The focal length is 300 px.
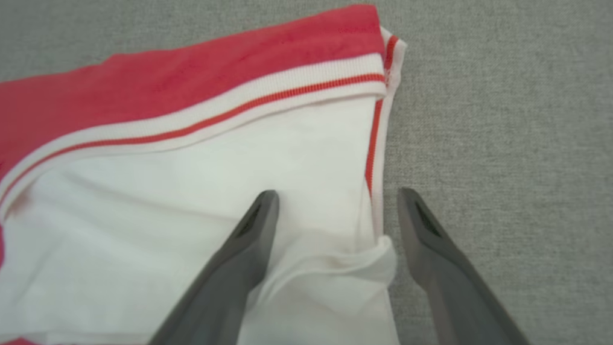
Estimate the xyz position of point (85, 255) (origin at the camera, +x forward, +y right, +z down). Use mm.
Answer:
(118, -86, 32)

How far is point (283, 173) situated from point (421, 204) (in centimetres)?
5.2

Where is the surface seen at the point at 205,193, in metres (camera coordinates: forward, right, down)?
(0.120, -0.040, 0.008)

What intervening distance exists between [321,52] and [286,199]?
59mm

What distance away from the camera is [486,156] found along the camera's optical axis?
11.6cm

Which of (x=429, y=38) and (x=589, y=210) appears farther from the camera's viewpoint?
(x=429, y=38)

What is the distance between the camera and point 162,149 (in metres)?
0.125

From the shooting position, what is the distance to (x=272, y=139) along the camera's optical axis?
119 millimetres

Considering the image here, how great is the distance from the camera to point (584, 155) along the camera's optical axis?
0.112 metres

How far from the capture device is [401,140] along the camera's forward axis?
4.82 inches

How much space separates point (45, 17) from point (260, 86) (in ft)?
0.509

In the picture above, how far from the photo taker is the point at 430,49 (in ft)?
0.439

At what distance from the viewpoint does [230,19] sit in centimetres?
15.4

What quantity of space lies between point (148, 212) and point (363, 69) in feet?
0.329

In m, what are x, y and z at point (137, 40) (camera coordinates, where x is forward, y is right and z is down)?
(0.157, -0.088, -0.068)

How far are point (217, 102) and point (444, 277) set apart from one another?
0.103m

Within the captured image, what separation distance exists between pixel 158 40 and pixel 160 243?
105mm

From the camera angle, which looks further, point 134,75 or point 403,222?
point 134,75

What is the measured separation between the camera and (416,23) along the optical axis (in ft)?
0.457

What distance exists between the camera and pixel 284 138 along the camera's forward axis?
0.387ft

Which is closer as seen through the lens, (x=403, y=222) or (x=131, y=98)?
(x=403, y=222)
